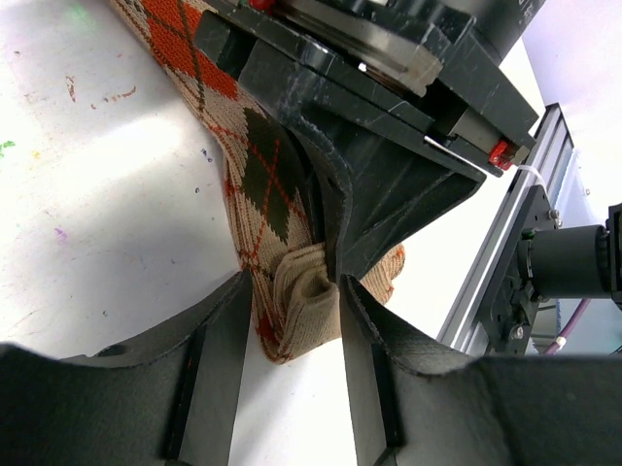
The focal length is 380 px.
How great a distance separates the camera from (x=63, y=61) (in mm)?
129

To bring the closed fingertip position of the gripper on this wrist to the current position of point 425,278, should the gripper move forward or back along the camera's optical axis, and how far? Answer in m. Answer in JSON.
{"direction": "forward", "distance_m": 0.106}

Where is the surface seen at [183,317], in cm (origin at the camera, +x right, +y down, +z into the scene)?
(-3.2, 2.1, 9.7)

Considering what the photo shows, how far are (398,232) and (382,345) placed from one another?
0.237 feet

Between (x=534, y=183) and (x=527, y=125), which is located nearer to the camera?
(x=527, y=125)

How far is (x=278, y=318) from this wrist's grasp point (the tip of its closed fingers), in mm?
22

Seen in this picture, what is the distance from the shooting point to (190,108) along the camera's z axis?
0.157 meters

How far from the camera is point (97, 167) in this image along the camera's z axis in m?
0.132

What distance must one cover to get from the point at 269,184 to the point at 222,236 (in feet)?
0.099

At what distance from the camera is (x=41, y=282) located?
4.62 inches

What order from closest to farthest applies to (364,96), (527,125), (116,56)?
(364,96) → (527,125) → (116,56)

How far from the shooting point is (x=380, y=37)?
2.73 inches

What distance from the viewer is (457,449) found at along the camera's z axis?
1.55 inches

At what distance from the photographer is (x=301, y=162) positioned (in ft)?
0.452

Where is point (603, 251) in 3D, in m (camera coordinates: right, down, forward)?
(0.229, 0.013, 0.293)

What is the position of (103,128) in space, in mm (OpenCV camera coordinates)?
(-73, -38, 134)

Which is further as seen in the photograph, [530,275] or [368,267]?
[530,275]

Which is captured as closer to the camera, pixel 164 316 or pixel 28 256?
pixel 28 256

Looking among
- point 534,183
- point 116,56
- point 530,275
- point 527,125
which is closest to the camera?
point 527,125

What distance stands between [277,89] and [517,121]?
0.240ft

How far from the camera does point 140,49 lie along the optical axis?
0.481ft

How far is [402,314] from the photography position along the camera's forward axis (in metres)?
0.234

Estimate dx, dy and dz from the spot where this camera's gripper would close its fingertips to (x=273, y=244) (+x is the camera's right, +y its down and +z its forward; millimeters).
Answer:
(-10, -14, 16)

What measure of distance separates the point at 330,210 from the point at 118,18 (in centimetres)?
10.9

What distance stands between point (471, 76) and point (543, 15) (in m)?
0.511

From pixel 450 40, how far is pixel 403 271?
18.4 centimetres

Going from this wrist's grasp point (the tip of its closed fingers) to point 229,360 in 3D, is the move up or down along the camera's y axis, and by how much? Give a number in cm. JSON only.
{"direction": "down", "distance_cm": 1.9}
